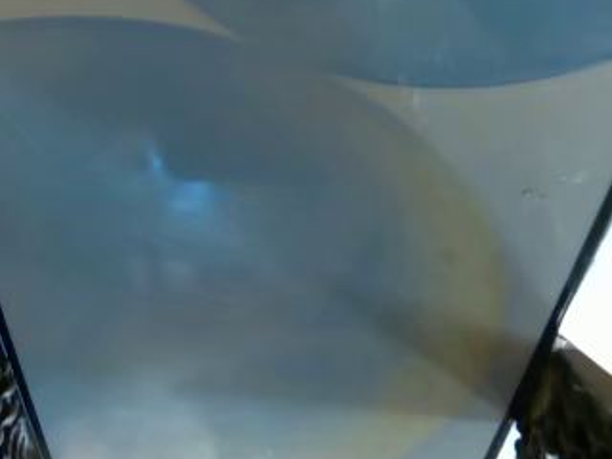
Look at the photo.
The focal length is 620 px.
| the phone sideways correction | Right by 0.6 cm. |
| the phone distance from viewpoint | 6.4 cm. |
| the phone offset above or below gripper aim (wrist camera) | Up by 5.4 cm. |
